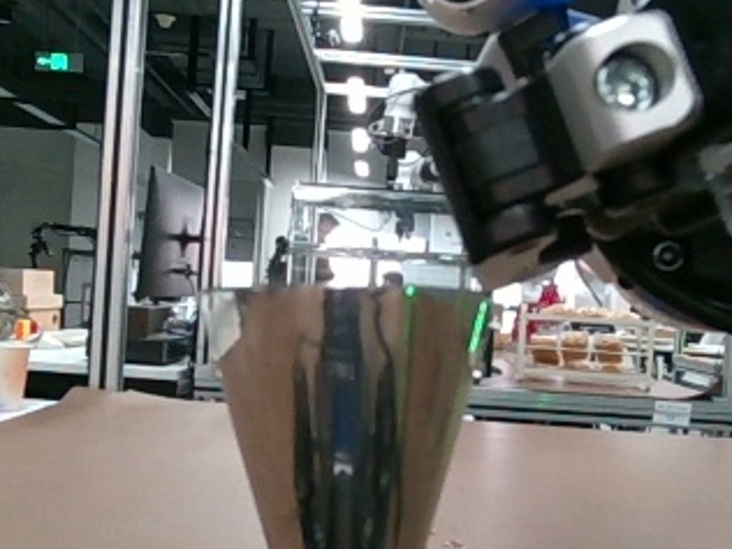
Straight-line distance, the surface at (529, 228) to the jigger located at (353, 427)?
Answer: 0.071m
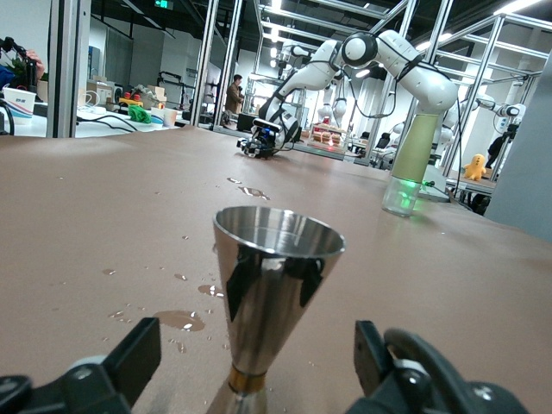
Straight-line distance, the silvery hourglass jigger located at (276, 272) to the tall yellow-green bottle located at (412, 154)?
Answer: 0.732m
